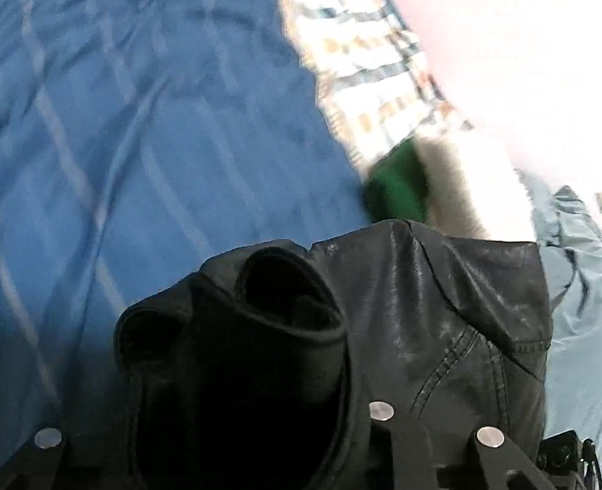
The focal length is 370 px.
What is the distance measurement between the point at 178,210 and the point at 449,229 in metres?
0.333

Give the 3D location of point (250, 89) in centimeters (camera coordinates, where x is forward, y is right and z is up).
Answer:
(33.3, -4.6, 14.9)

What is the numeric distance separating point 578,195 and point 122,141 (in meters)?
1.260

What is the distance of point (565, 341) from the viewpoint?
718 mm

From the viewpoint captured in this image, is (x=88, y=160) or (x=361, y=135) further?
(x=361, y=135)

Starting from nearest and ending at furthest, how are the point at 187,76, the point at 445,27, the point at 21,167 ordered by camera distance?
1. the point at 21,167
2. the point at 187,76
3. the point at 445,27

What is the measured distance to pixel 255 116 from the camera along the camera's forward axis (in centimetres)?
32.7

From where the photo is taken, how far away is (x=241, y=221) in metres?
0.279

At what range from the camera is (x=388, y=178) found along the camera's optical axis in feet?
1.435

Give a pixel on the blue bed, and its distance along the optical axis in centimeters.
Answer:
[35,124], 18.4 centimeters

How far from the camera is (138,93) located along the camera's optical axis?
245mm

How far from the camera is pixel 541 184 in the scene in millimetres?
999

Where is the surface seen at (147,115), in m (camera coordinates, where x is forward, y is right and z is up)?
(0.245, -0.111, 0.095)

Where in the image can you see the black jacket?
[463, 335]

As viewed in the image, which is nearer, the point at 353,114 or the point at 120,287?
the point at 120,287

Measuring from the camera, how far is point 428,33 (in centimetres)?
92.0

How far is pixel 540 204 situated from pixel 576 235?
162 millimetres

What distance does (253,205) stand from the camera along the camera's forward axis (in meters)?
0.293

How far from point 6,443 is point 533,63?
1250mm
